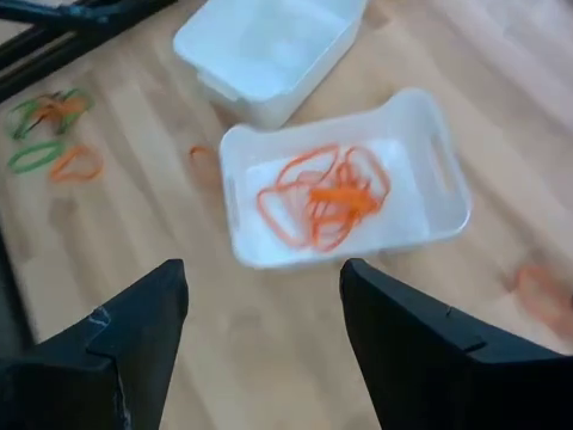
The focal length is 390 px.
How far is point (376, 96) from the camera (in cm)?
44.1
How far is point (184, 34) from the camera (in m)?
0.484
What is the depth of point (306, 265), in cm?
39.9
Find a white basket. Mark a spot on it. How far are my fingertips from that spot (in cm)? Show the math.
Where the fingertips would meet: at (270, 279), depth ~ 10.9 cm
White basket: at (400, 130), depth ~ 42.2 cm
Forward = object depth - fingertip depth = 42.2 - 10.9 = 31.3 cm
Right of the fingertips ~ 17.3 cm
Down from the fingertips ~ -10.8 cm
Straight-line distance = sqrt(forward**2 + right**2 + down**2) = sqrt(31.3**2 + 17.3**2 + (-10.8)**2) = 37.4 cm
